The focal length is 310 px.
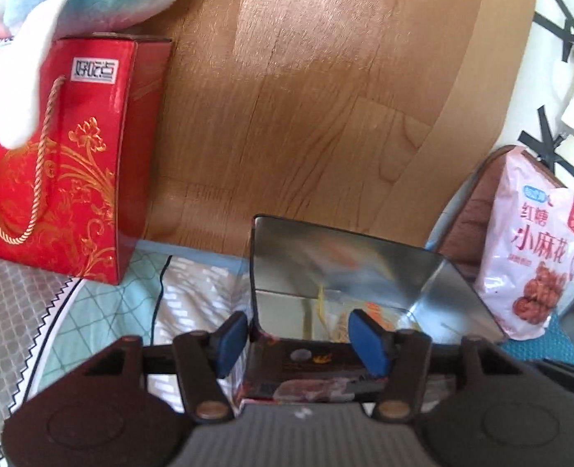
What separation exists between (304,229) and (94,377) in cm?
21.2

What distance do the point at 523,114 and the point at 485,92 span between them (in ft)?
0.357

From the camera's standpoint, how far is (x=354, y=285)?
300 mm

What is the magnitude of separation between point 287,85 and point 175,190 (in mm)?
162

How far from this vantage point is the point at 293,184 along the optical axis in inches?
13.31

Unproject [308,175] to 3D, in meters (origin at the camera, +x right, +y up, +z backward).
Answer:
(0.023, 0.064, -0.333)

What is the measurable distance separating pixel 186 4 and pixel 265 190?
216 millimetres

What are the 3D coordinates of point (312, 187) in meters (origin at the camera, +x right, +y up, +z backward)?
(0.028, 0.052, -0.343)

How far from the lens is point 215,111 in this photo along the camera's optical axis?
277mm

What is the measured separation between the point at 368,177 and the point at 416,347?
11.09 inches

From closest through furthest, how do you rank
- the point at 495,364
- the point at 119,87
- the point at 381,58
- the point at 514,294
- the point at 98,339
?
1. the point at 495,364
2. the point at 119,87
3. the point at 98,339
4. the point at 381,58
5. the point at 514,294

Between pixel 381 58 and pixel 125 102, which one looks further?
pixel 381 58

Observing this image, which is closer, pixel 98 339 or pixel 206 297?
pixel 98 339

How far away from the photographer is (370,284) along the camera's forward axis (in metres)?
0.302

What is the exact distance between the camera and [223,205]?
1.114 feet

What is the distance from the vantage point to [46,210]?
0.190m

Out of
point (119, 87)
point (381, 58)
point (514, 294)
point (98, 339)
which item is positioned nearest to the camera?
point (119, 87)

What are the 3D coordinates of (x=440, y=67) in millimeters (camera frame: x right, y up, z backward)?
(154, 172, -252)

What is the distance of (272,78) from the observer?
0.857 ft

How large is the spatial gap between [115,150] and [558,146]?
1.878ft

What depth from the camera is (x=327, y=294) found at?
0.971 ft

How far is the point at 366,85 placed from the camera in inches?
10.53

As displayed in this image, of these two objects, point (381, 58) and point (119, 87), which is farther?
point (381, 58)
